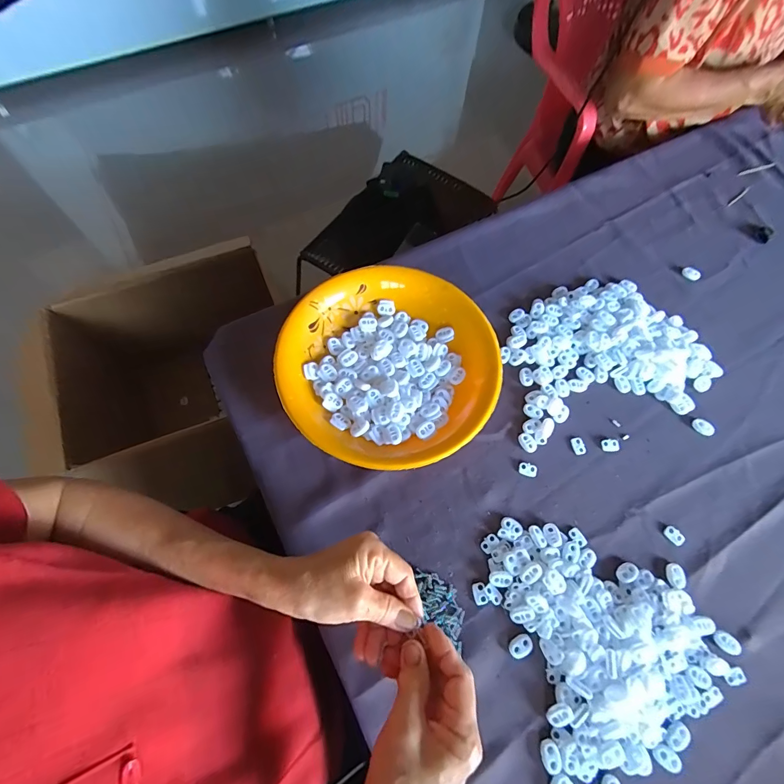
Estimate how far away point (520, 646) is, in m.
0.34
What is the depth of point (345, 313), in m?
0.41
